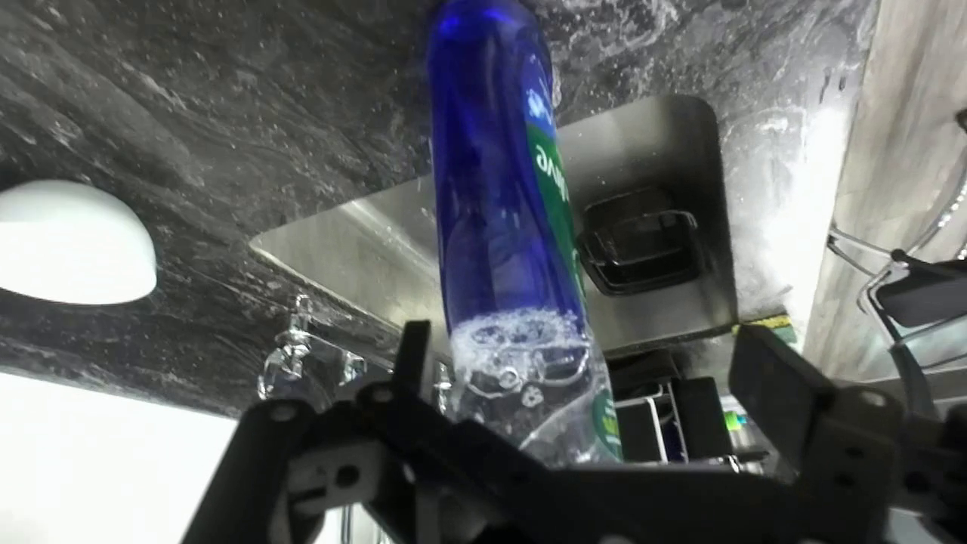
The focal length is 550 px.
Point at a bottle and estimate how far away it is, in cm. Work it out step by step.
Position in the image: (490, 204)
Edges: (438, 247), (570, 223)
Apparent size = √((570 − 438)² + (247 − 223)²) = 134 px
True size ≈ 5.5 cm
Depth = focal length × true size / apparent size = 550 × 5.5 / 134 = 22.6 cm
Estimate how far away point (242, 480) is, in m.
0.089
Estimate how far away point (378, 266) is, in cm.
69.1
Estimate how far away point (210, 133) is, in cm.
34.6
